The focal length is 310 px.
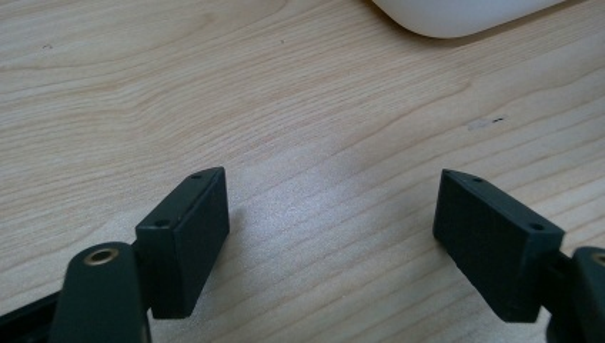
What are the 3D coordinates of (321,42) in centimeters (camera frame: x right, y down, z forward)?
(0.9, -6.3, 15.0)

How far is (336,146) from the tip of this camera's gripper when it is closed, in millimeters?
19

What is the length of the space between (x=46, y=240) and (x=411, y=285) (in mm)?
121

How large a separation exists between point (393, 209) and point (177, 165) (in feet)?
0.27

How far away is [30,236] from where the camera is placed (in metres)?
0.10

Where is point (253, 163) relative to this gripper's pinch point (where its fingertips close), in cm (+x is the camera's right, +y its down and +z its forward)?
(-2.8, -1.1, 0.4)

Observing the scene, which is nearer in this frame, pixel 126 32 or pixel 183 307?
pixel 183 307

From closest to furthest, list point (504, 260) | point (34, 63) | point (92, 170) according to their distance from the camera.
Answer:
point (504, 260)
point (92, 170)
point (34, 63)

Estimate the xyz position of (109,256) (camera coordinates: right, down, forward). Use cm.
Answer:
(-3.9, 1.7, 6.3)

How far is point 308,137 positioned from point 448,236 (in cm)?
6.1

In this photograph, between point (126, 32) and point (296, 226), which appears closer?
point (296, 226)

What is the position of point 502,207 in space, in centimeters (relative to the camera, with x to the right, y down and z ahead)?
(4.3, 0.8, 6.6)

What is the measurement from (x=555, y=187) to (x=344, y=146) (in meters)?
0.08

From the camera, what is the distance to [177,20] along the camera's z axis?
0.16 m

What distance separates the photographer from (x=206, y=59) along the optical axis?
14.4 centimetres

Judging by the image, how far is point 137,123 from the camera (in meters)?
0.13

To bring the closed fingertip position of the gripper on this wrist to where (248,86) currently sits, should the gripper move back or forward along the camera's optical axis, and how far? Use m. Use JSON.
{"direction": "forward", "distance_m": 0.023}

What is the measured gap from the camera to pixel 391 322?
0.300ft

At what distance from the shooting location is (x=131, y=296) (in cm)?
5.2

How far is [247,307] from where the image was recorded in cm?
9.3

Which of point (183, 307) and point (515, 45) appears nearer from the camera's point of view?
point (183, 307)

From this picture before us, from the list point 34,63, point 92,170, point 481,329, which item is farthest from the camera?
point 34,63

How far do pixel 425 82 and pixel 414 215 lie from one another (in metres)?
0.07

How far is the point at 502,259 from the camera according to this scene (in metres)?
0.06

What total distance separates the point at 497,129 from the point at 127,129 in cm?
15.0

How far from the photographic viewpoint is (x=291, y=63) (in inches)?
5.63

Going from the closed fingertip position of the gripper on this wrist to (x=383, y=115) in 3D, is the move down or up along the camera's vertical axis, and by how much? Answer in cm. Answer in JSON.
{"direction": "up", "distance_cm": 3.1}
